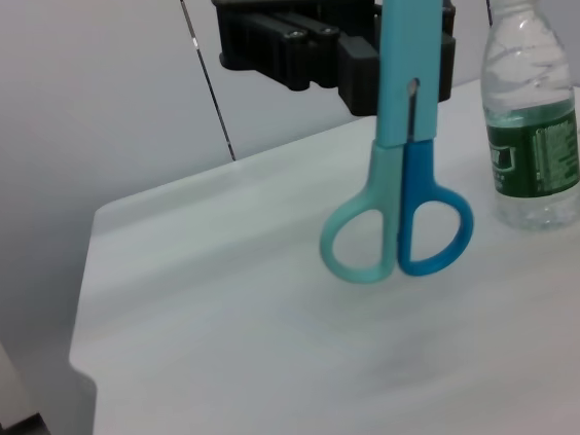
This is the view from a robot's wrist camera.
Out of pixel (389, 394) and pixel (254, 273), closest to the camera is pixel (389, 394).
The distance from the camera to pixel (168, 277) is 55.7 cm.
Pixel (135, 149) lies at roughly 84.2 cm from the camera.
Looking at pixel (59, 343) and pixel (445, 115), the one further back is pixel (59, 343).
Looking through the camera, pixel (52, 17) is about 76.8 cm away.
